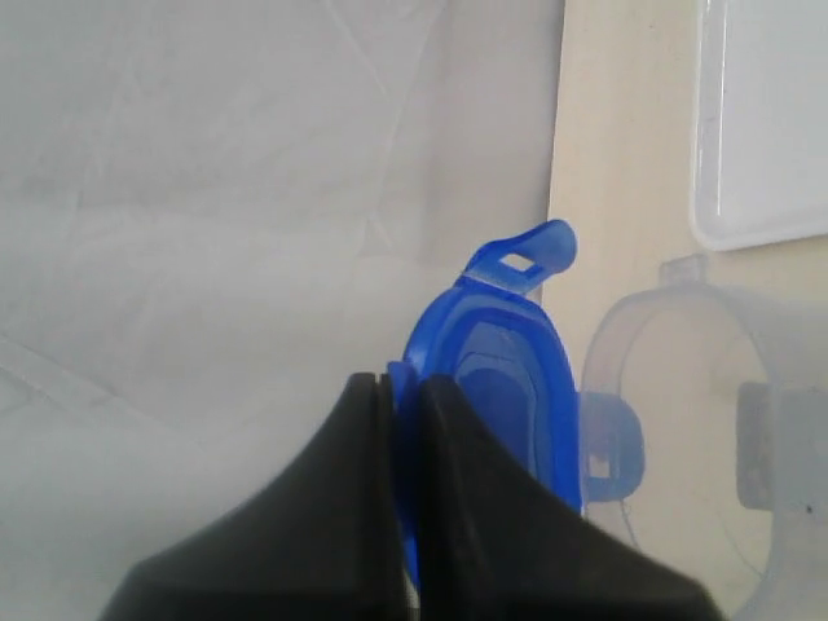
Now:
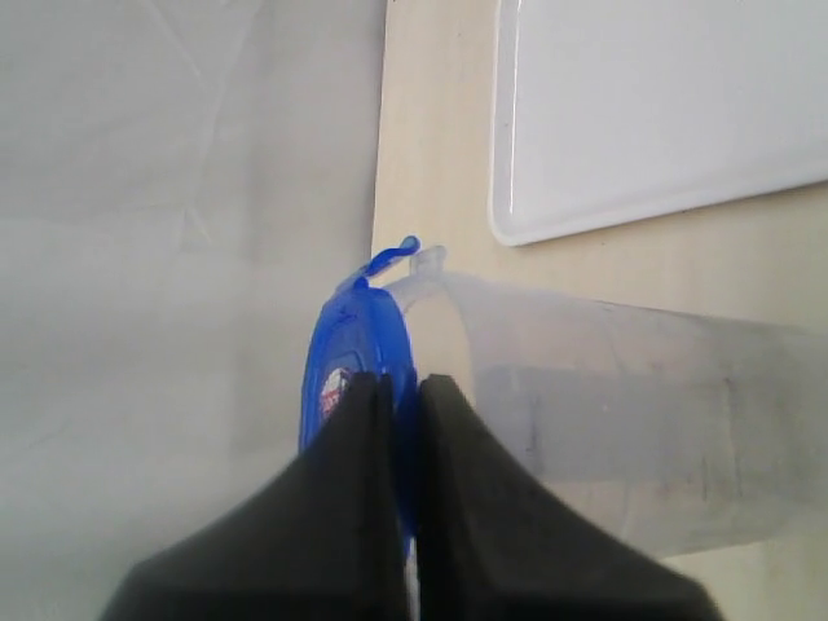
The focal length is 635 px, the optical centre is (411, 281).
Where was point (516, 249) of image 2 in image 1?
[726, 253]
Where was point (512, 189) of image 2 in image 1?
[720, 189]
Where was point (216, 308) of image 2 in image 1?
[394, 311]
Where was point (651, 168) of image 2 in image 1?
out of view
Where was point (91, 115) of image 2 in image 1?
[287, 131]
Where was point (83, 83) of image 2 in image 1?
[281, 101]
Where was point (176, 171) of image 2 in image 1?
[360, 180]
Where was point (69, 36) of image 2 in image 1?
[270, 59]
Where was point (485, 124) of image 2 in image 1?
[684, 121]
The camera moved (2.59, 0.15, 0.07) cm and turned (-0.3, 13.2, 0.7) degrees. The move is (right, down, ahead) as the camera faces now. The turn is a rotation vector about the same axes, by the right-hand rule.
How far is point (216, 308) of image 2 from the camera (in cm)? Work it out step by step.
In image 1: (394, 311)
Lens distortion: small
With the camera's turn undone = (394, 311) rotated by (0.3, -13.2, -0.7) degrees = (244, 310)
Shift in x = 244 - 216 = 28 px
Pixels from centre = 244 - 411 = -167 px
Depth = (focal length * move right - pixels from centre * move ahead) / shift = (635 * 2.59 - (-167) * 0.07) / 28 = (1644.65 - (-11.69)) / 28 = 1656.34 / 28 = 59.2 cm
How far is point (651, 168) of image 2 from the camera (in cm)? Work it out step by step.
In image 1: out of view, so can't triangulate
Depth by eye: about 31.1 cm
